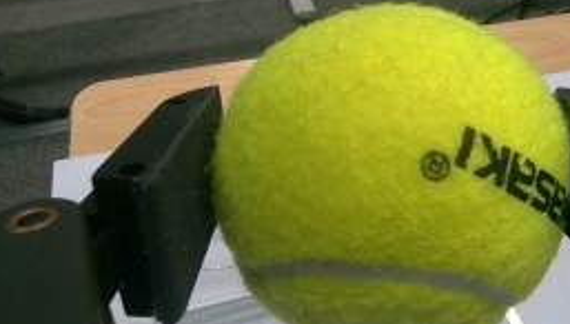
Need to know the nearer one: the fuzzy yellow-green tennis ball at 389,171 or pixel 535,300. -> fuzzy yellow-green tennis ball at 389,171
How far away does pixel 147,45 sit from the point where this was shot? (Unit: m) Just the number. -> 1.533
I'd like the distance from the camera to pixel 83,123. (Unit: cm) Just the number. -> 40.1
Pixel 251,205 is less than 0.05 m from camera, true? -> No
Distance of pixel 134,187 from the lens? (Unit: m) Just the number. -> 0.078
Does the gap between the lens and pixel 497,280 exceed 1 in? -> Yes
